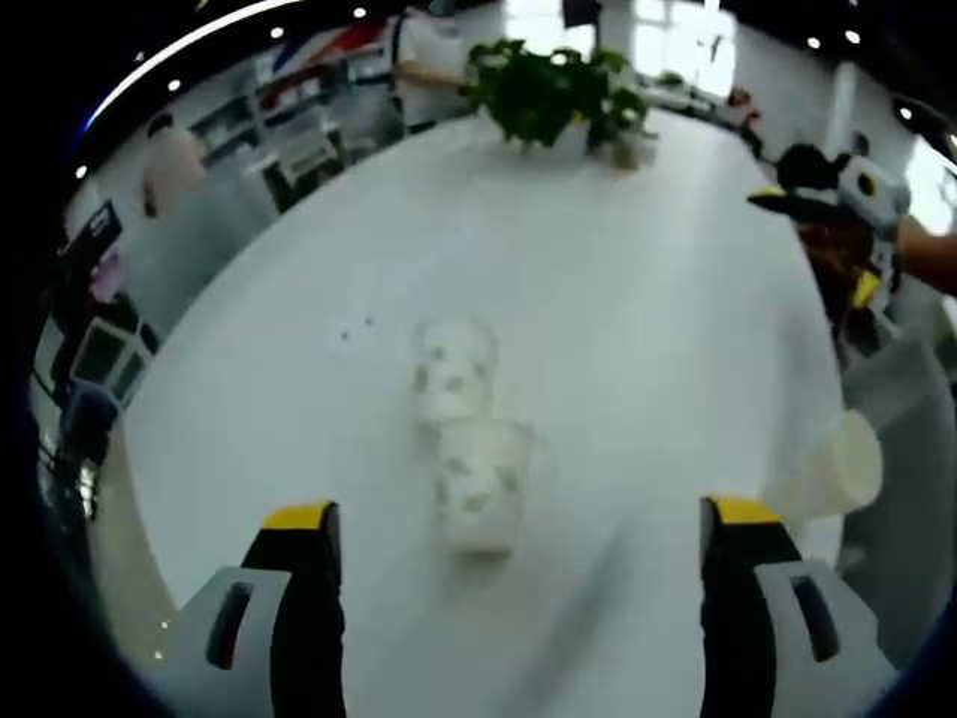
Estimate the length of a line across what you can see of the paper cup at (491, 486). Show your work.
Physical size ≈ 5.7 cm
Edges: (436, 483), (525, 488)
Size in pixels = √((525 - 436)² + (488 - 483)²) = 89 px
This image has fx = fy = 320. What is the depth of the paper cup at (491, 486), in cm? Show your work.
Distance = focal length · physical size / size in pixels = 320 · 5.7 / 89 = 20.5 cm
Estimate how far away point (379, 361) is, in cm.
31.6
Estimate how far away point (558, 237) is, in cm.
41.8
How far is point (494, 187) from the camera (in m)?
0.530
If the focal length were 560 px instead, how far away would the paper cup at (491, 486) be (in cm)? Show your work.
Distance = focal length · physical size / size in pixels = 560 · 5.7 / 89 = 35.9 cm
